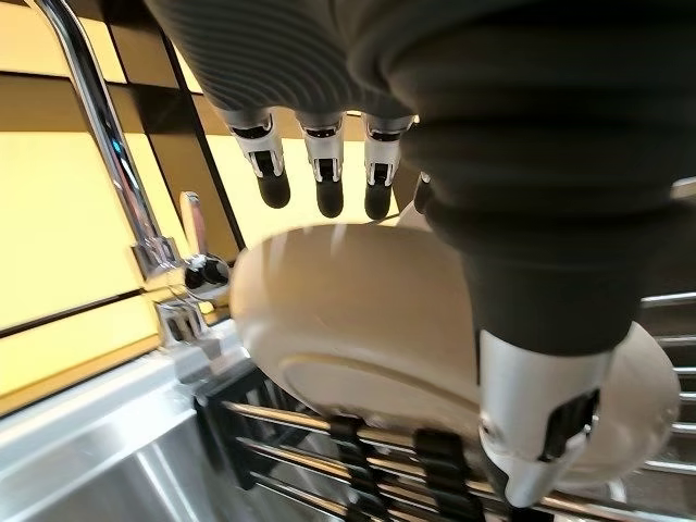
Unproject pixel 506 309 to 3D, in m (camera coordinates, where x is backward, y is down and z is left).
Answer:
(-0.061, 0.005, -0.027)

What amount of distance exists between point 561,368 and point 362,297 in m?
0.06

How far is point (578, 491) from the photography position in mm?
140

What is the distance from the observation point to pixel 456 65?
0.05m

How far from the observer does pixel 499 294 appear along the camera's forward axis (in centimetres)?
6.1

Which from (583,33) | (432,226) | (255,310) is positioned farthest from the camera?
(255,310)

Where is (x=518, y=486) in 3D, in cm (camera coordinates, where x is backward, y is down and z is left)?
(-8.9, 5.4, -4.2)

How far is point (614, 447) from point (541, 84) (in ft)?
0.40

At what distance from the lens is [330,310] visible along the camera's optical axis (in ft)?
0.36

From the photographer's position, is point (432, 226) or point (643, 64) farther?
point (432, 226)

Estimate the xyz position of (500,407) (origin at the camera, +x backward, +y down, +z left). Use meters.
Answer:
(-0.075, 0.028, -0.032)

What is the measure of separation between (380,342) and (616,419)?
7.9 centimetres

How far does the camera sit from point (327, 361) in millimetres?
125

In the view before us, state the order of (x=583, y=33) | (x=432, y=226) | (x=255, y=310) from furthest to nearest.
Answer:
(x=255, y=310) > (x=432, y=226) > (x=583, y=33)

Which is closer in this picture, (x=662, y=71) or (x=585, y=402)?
(x=662, y=71)

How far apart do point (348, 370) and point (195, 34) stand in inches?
4.09

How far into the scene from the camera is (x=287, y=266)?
118 mm

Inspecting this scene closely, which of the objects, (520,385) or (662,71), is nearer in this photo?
(662,71)

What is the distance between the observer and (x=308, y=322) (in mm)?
116

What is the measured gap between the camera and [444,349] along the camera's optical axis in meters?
0.10

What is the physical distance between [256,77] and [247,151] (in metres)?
0.06

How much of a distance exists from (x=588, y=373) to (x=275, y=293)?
9.3cm

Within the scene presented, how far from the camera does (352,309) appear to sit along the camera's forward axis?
10.8 centimetres
